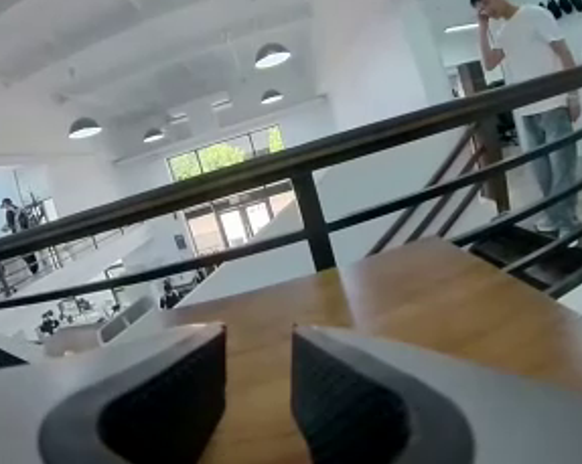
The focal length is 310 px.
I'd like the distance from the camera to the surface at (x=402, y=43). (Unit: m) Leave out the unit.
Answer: 2.997
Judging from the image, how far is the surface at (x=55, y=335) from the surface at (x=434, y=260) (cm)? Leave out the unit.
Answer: 93.7
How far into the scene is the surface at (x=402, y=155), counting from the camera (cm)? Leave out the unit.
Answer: 230.8
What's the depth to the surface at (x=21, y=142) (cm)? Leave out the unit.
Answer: 381.7
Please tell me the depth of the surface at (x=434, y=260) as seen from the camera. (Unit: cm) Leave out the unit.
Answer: 59.7
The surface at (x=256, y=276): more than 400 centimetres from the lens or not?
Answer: no
